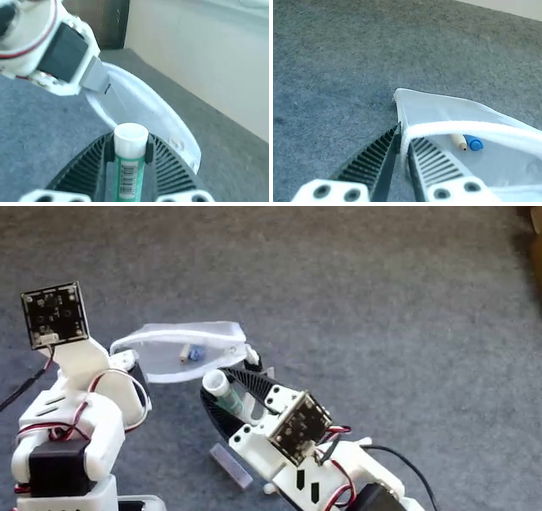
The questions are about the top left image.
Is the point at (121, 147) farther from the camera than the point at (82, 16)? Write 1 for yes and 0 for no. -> 0
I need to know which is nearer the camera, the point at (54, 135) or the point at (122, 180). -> The point at (122, 180), it seems.
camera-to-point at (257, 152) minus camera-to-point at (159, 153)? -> The point at (257, 152) sits 303 millimeters further back.
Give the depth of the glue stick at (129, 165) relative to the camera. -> Depth: 116 millimeters.
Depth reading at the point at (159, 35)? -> It's about 626 millimeters away.
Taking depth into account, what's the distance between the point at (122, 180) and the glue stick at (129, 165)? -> Roughly 12 millimeters in a straight line.
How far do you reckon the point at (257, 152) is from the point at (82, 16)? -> About 651 millimeters, straight-line.
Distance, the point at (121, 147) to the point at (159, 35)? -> Estimated: 574 millimeters.
